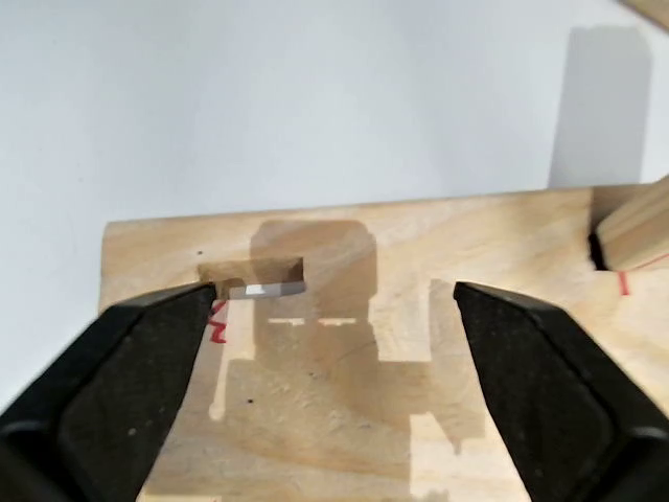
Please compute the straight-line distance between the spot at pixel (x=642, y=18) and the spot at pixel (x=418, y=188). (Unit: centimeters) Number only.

15.3

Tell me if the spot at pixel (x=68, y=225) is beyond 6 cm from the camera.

Yes.

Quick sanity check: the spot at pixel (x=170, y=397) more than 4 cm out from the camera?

Yes.

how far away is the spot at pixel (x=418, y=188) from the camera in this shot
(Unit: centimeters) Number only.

13.6

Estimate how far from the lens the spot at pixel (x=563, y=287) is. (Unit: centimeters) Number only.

11.5

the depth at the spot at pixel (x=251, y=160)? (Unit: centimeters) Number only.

14.1

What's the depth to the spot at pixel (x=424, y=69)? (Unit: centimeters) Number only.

15.0

